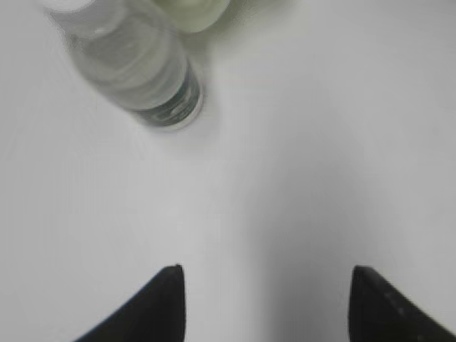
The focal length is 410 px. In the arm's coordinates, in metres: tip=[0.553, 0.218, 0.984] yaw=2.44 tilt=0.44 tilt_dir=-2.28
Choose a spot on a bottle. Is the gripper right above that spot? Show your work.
Bottle: at (122, 43)
Where the gripper would land: (261, 250)
Error right in the picture ≈ -0.075 m
Error up in the picture ≈ 0.116 m
Picture right, in the arm's axes = (cos(yaw), sin(yaw)) = (cos(2.44), sin(2.44)) = (-0.764, 0.645)
Picture up, in the arm's axes = (-sin(yaw), cos(yaw)) = (-0.645, -0.764)
Move = error right × picture right + error up × picture up = -0.075 × (-0.764, 0.645) + 0.116 × (-0.645, -0.764) = (-0.018, -0.137) m
Target = tip + move = (0.553, 0.218) + (-0.018, -0.137) = (0.535, 0.081) m
Distance to move = √((-0.018)² + (-0.137)²) = 0.138 m
Lined up (within 0.02 m)? 0.138 ≥ 0.02, so no
